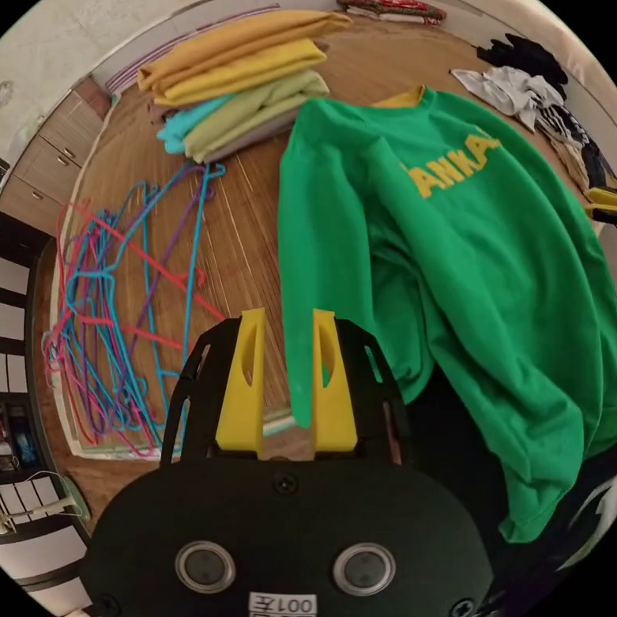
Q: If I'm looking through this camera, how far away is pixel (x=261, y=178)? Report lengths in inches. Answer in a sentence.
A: Seen from the camera, pixel (x=261, y=178) lies at a depth of 11.7 in.
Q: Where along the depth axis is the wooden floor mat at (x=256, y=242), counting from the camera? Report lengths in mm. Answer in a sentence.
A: The wooden floor mat at (x=256, y=242) appears at a camera distance of 271 mm.
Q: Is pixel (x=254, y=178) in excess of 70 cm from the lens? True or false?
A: False
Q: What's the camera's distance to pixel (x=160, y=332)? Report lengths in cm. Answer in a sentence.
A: Seen from the camera, pixel (x=160, y=332) lies at a depth of 26.4 cm.
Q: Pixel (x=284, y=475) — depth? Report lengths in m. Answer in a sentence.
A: Measured from the camera, pixel (x=284, y=475) is 0.047 m away.
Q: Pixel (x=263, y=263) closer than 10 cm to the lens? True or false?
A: False
